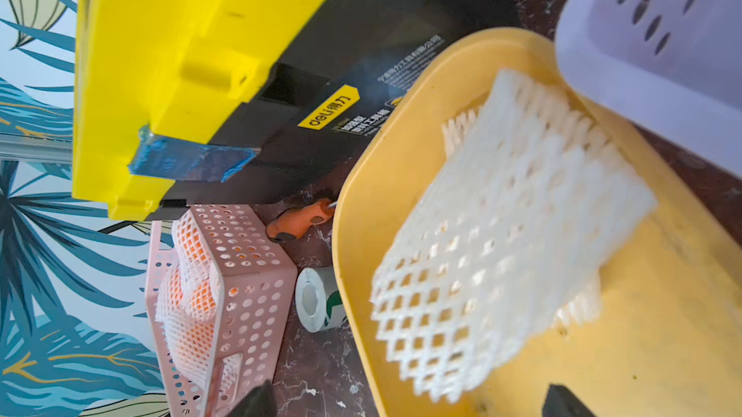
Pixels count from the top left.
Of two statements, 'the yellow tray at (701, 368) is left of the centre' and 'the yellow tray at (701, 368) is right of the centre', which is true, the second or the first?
the second
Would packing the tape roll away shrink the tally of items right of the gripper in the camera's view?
no
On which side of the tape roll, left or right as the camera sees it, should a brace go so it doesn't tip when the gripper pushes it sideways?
left
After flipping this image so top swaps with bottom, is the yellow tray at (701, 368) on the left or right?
right
